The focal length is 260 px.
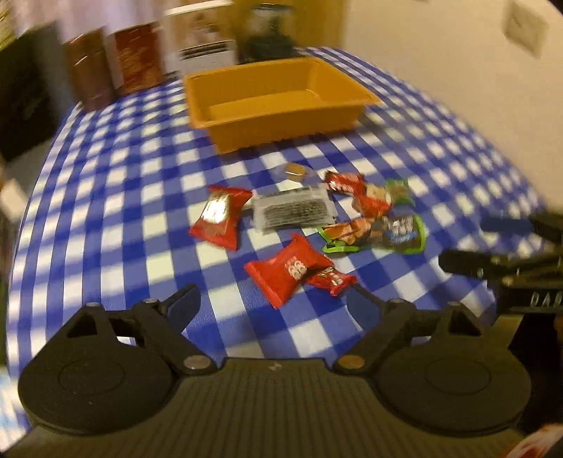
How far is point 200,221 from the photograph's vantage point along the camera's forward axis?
0.256 meters

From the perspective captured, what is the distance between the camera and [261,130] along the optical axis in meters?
0.341

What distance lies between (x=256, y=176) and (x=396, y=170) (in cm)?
19.6

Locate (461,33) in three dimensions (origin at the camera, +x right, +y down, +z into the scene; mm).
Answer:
(409, -415, 348)

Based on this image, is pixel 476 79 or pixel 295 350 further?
pixel 476 79

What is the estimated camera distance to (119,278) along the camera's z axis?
23.2cm

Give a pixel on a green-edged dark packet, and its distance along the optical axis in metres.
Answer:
(382, 233), 0.247 metres

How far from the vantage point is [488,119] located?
0.393 meters

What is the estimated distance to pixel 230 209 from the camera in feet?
0.857

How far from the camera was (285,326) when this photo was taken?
8.34 inches

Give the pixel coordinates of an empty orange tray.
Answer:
[282, 106]

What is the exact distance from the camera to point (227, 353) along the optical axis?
0.640 ft

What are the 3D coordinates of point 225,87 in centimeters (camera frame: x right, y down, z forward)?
(-9.2, -25.2, 44.0)

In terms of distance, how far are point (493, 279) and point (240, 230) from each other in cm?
23.4

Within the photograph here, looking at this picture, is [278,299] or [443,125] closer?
[278,299]

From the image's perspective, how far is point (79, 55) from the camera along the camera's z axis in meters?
0.360

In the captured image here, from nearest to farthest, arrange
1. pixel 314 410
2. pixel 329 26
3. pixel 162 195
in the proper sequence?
1. pixel 314 410
2. pixel 162 195
3. pixel 329 26

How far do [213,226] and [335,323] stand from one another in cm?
14.7

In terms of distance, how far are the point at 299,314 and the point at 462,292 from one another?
179 millimetres
